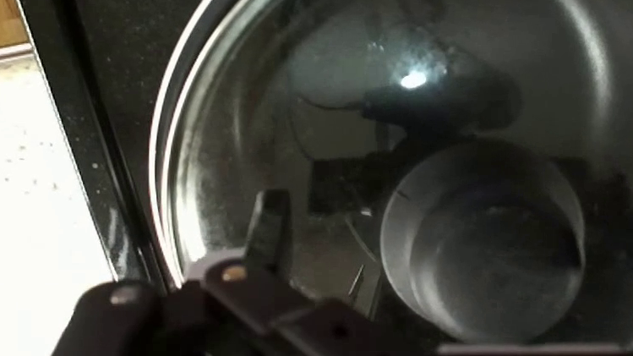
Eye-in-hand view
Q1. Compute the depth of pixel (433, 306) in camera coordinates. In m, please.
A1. I'd estimate 0.156 m.

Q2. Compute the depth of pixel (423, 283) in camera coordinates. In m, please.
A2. I'd estimate 0.156 m.

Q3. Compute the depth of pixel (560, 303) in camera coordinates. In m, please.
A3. I'd estimate 0.149 m.

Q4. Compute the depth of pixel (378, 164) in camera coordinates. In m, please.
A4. I'd estimate 0.285 m.

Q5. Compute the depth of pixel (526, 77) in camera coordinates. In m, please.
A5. I'd estimate 0.261 m.

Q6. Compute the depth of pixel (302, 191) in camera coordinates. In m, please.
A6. I'd estimate 0.286 m.

